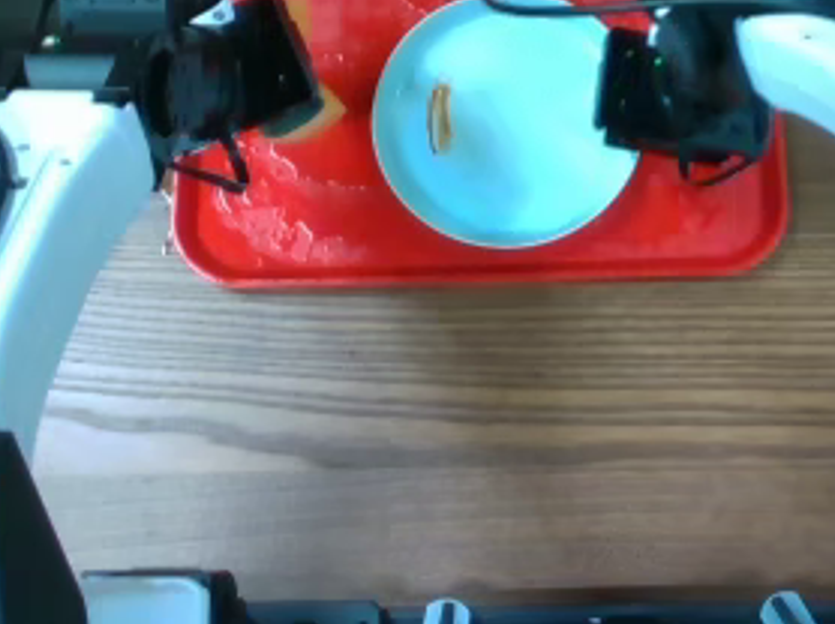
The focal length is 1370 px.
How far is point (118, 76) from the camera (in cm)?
57.1
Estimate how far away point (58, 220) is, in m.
0.512
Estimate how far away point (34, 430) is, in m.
0.478
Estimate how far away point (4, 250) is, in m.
0.492
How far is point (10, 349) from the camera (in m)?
0.463
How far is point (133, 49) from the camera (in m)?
0.586
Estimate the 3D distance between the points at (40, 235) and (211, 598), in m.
0.264
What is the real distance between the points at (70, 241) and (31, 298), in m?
0.040
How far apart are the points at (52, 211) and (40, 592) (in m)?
0.141
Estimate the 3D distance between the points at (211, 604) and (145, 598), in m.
0.070
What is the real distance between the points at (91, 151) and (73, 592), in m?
0.168
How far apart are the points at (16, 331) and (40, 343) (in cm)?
2.1
